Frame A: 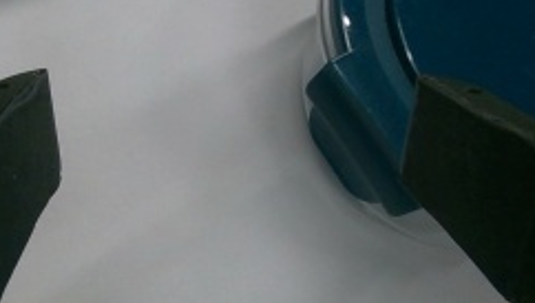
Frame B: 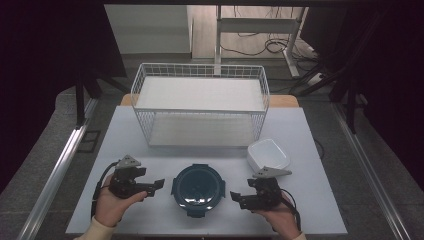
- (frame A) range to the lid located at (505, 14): 178mm
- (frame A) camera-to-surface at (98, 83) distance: 191mm
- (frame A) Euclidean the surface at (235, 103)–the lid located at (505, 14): 106mm
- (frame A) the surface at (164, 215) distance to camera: 181mm
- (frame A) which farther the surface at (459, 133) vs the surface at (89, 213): the surface at (89, 213)
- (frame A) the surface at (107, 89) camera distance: 191mm
